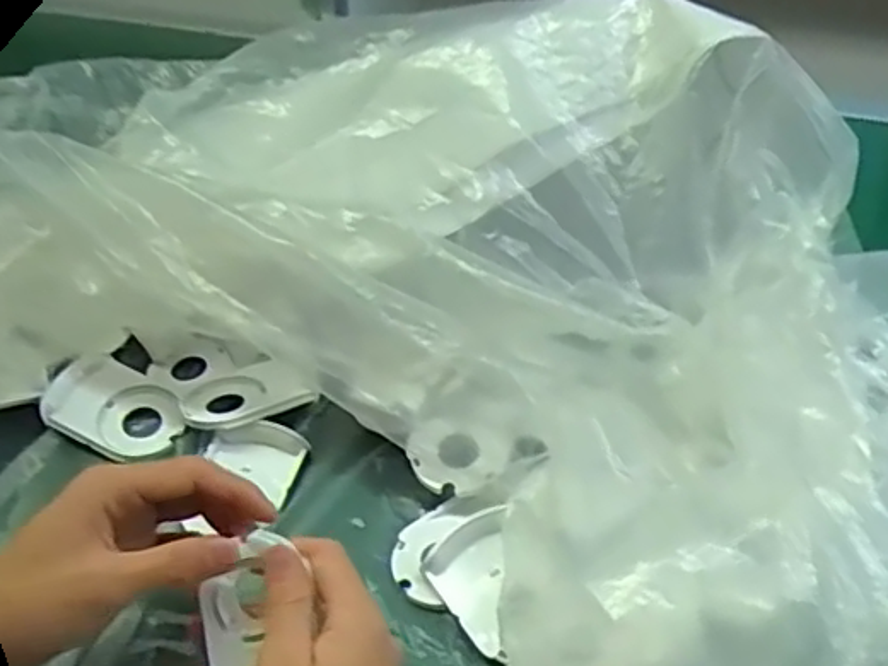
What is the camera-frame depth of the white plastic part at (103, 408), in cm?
56.4
